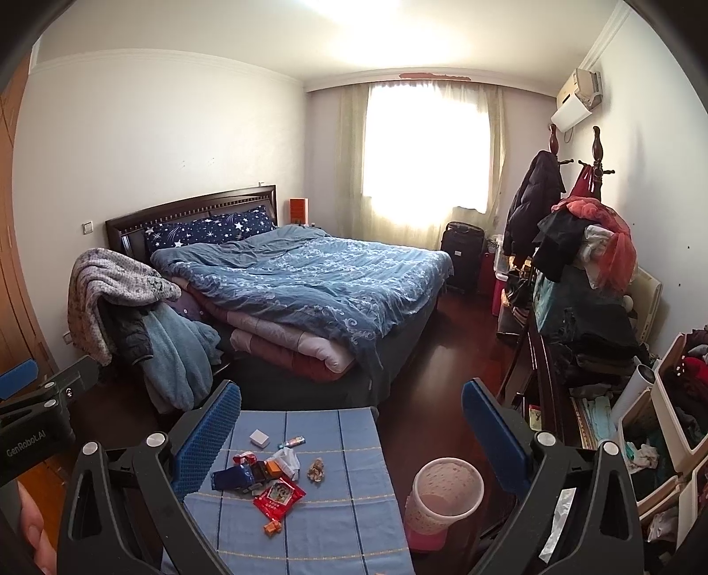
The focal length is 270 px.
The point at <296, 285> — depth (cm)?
120 centimetres

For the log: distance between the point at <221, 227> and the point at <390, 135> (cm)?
219 centimetres

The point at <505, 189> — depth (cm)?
243 centimetres

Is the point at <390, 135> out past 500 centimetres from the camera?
no

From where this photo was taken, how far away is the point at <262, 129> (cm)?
257 centimetres

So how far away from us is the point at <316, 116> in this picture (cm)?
307 centimetres

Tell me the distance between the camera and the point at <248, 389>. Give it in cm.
114 centimetres

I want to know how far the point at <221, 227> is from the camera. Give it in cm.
214 centimetres

